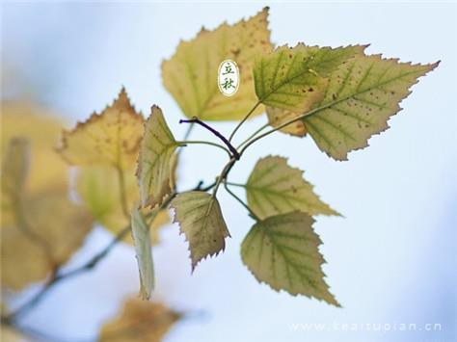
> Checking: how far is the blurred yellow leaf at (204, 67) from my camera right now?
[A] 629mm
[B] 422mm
B
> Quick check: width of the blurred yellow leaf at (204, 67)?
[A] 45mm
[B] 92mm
A
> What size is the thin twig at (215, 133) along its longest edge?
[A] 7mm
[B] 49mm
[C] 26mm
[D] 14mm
C
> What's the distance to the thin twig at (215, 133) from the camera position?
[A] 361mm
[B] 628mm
A
